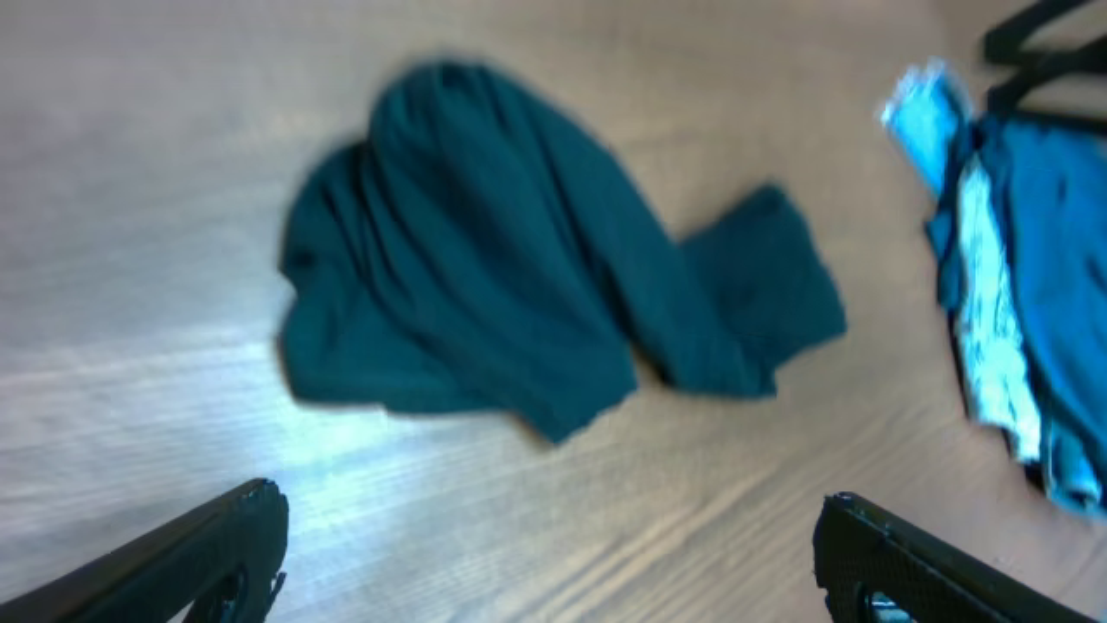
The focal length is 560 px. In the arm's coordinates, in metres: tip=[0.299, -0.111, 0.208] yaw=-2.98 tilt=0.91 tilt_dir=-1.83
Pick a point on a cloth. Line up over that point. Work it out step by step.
Cloth: at (481, 262)
Where the gripper would land: (347, 513)
Gap right in the picture ≈ 0.049 m
Gap up in the picture ≈ 0.131 m
Picture right, in the arm's axes = (cos(yaw), sin(yaw)) = (cos(-2.98), sin(-2.98)) = (-0.987, -0.161)
Picture up, in the arm's axes = (-sin(yaw), cos(yaw)) = (0.161, -0.987)
Move = gap right * picture right + gap up * picture up = 0.049 * (-0.987, -0.161) + 0.131 * (0.161, -0.987) = (-0.027, -0.137) m
Goal = tip + move = (0.299, -0.111) + (-0.027, -0.137) = (0.272, -0.248) m
Distance to move = sqrt((-0.027)^2 + (-0.137)^2) = 0.140 m
Lined up already (within 0.02 m)? 0.140 >= 0.02, so no
